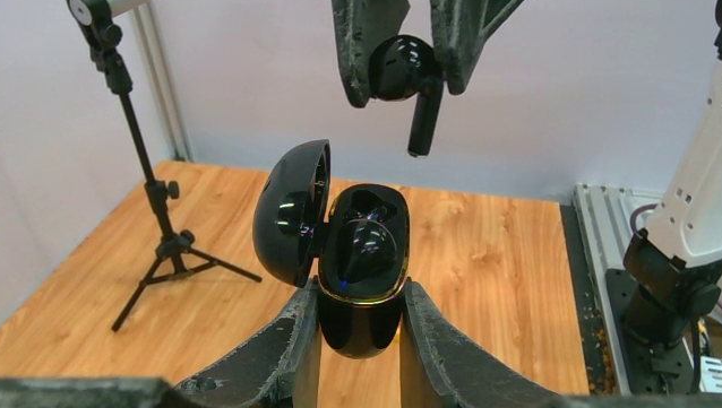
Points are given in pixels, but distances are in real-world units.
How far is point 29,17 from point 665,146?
2.980 ft

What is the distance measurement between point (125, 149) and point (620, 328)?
774 mm

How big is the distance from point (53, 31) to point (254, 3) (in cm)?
27.5

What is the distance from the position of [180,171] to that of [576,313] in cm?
68.4

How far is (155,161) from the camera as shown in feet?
2.947

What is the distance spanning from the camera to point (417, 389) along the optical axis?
8.9 centimetres

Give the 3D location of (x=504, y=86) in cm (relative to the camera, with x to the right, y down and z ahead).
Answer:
(22.0, -18.0, 75.8)

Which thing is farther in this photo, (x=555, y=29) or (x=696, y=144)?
(x=555, y=29)

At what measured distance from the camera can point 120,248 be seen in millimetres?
716

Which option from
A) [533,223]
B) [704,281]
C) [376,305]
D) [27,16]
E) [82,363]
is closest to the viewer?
[376,305]

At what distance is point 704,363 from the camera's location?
542 mm

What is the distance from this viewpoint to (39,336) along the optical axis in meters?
0.587

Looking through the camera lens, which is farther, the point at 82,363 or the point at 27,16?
the point at 27,16

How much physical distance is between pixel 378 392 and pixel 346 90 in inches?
18.15

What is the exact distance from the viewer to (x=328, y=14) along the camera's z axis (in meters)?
0.750

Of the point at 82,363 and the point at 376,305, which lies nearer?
the point at 376,305

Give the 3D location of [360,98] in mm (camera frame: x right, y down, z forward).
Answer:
(0, -26, 124)

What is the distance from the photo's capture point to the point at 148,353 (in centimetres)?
56.6

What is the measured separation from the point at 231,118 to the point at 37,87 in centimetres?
31.5

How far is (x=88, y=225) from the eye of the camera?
74.0 cm

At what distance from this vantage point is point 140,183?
84.9cm

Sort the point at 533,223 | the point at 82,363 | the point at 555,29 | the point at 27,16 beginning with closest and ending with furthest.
the point at 82,363, the point at 27,16, the point at 555,29, the point at 533,223

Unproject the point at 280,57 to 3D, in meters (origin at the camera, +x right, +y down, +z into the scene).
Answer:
(-0.130, -0.237, 0.806)
